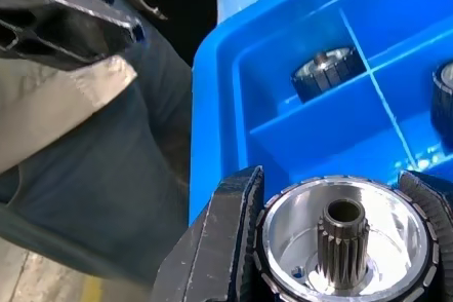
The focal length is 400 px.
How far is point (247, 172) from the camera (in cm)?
9.2
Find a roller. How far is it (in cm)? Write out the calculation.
Pixel: (345, 280)
Edge pixels: (260, 276), (434, 276)
Span in pixels = 434 - 260 = 174 px
Real span: about 3.0 cm
Distance = focal length * real span / span in pixels = 400 * 3.0 / 174 = 6.9 cm
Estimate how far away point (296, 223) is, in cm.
8.0
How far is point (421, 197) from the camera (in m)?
0.083
